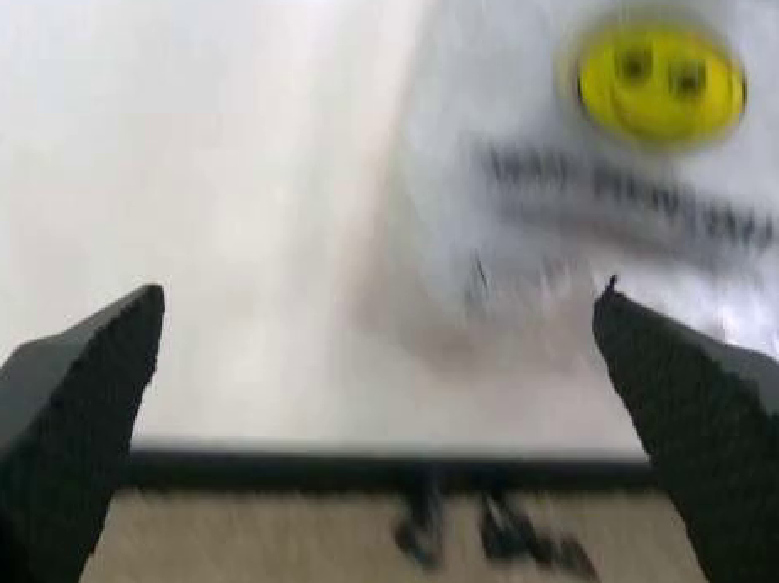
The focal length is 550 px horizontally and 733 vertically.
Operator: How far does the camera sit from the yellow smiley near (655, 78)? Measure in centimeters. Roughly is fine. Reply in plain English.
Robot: The range from the camera to the yellow smiley near (655, 78) is 36 cm.
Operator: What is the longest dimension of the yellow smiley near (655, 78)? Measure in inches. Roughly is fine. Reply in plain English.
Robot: Lengthwise, the yellow smiley near (655, 78) comes in at around 4 in.
